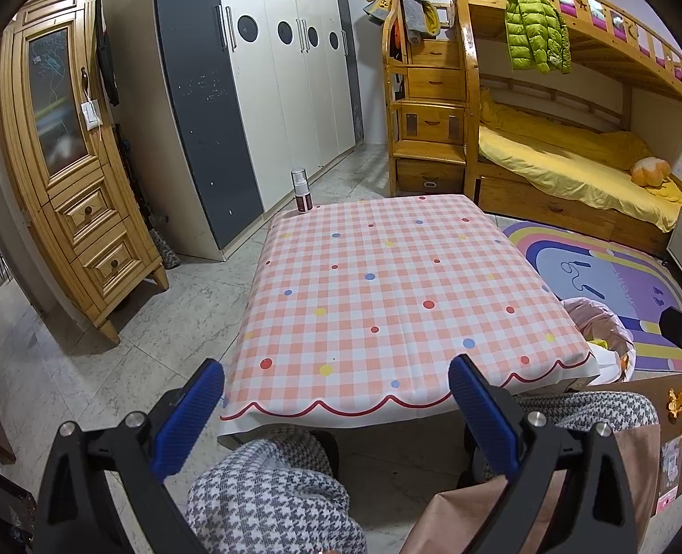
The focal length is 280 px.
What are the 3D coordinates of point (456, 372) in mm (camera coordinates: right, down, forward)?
(47, 39, 102)

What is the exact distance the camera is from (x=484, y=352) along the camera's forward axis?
282mm

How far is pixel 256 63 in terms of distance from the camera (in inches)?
43.32

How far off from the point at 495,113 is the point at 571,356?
2236 millimetres

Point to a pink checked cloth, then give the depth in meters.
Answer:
(396,292), 0.376 meters

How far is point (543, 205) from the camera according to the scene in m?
1.200

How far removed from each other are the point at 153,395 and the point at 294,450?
2.359ft

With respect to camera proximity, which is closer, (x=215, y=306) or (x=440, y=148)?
(x=215, y=306)

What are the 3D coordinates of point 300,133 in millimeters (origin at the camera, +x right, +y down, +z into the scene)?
(-260, -943, 1642)

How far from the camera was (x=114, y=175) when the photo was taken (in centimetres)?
76.5

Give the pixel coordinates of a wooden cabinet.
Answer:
(74, 169)

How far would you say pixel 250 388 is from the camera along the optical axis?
28.2cm

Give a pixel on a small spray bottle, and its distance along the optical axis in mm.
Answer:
[301,197], 581 mm

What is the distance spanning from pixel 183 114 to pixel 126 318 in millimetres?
942

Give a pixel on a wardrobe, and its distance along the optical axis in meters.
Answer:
(264, 83), 1.208 meters

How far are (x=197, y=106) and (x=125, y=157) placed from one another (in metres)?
0.507

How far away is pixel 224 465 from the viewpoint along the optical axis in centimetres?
18.6

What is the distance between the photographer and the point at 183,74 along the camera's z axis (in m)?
0.752

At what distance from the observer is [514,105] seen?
74.32 inches

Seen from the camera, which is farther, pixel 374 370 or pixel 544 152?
pixel 544 152

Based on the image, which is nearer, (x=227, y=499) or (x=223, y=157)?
(x=227, y=499)
